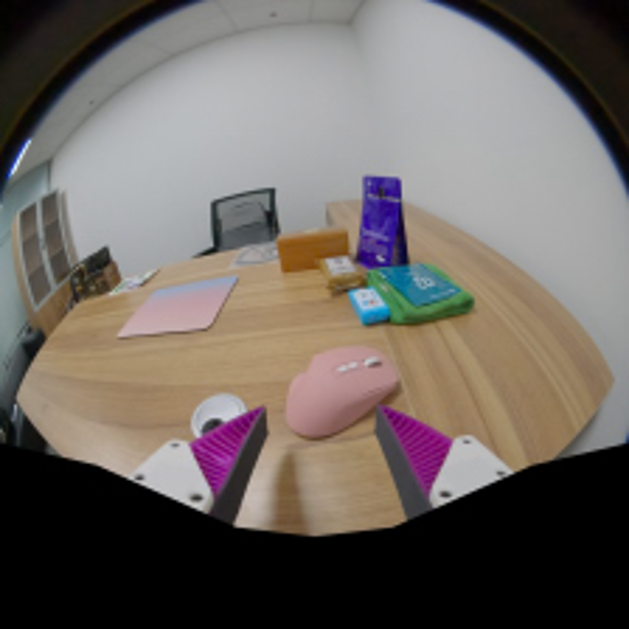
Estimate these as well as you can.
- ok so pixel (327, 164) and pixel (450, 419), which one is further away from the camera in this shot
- pixel (327, 164)
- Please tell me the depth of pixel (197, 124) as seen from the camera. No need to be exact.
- 1266mm
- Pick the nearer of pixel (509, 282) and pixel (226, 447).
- pixel (226, 447)
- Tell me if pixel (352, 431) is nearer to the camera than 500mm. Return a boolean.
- true
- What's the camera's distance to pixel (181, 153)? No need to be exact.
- 1376mm
